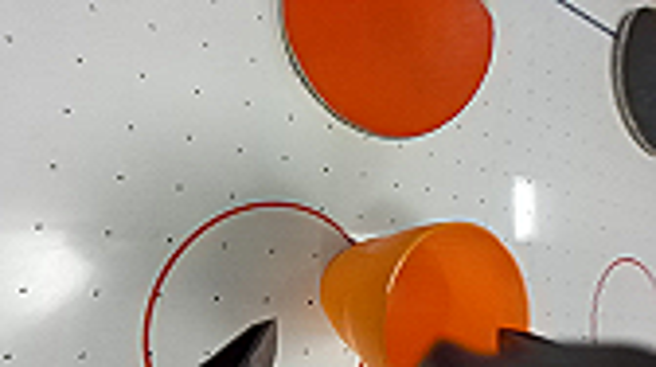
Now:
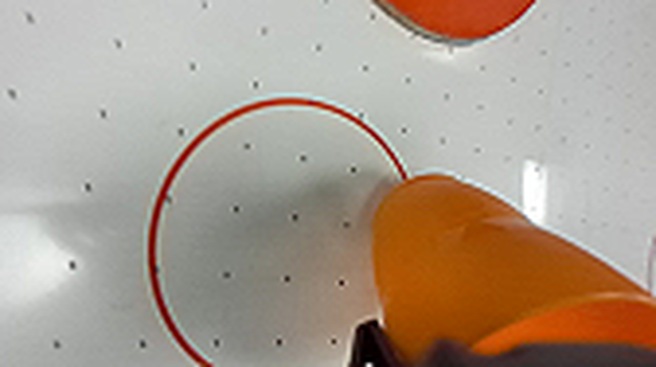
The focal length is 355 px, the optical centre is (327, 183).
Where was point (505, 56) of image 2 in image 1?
[450, 142]
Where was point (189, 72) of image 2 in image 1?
[177, 188]
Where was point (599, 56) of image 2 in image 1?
[538, 131]
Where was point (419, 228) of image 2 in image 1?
[358, 325]
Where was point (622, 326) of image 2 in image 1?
out of view
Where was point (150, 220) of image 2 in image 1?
[144, 316]
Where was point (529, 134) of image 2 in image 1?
[473, 208]
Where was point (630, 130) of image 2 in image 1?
[570, 193]
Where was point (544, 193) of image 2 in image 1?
hidden
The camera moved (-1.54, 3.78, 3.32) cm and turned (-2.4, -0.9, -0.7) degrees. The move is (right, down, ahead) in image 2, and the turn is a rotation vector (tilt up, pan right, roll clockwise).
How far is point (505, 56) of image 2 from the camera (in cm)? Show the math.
Same point in image 1: (450, 142)
Lens distortion: small
With the camera's turn undone = (450, 142) rotated by (2.4, 0.9, 0.7) degrees = (458, 128)
Disparity in y = 128 - 56 = 72 px
Pixels from centre = 128 - 183 = -55 px
Depth = (focal length * move down - pixels from centre * move ahead) / disparity = (355 * 3.78 - (-55) * 3.32) / 72 = (1341.9 - (-182.6)) / 72 = 1524.5 / 72 = 21.2 cm
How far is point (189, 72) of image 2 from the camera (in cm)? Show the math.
Same point in image 1: (177, 188)
Lens distortion: small
With the camera's turn undone = (177, 188) rotated by (2.4, 0.9, 0.7) degrees = (184, 171)
Disparity in y = 171 - 72 = 99 px
Pixels from centre = 171 - 183 = -12 px
Depth = (focal length * move down - pixels from centre * move ahead) / disparity = (355 * 3.78 - (-12) * 3.32) / 99 = (1341.9 - (-39.84)) / 99 = 1381.74 / 99 = 14.0 cm
